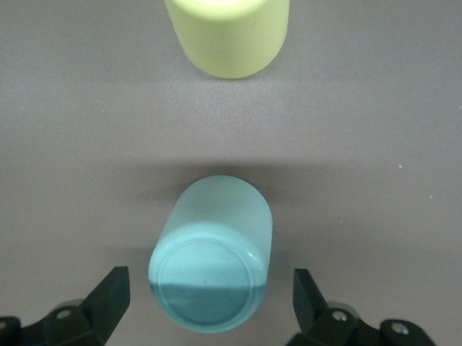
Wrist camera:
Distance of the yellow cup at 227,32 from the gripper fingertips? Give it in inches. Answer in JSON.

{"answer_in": 5.1}

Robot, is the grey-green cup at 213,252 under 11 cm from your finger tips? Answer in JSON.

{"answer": true}

